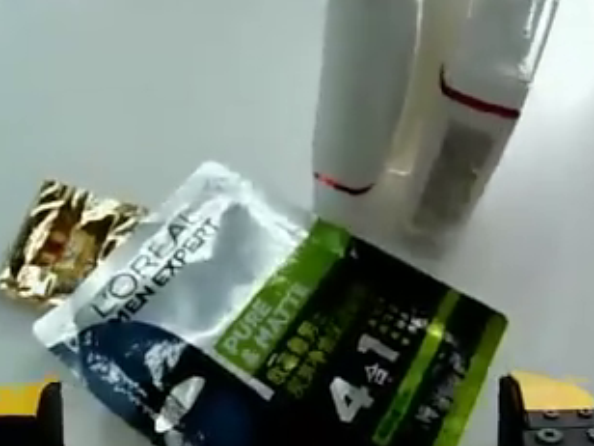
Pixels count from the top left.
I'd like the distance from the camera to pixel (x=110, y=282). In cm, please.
15.9
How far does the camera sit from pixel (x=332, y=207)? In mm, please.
168
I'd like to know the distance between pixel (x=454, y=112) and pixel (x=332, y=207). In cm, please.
6.8
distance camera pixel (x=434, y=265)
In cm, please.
17.1
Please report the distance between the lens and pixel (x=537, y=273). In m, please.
0.170
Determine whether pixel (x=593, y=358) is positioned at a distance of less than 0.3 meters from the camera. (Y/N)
Y.
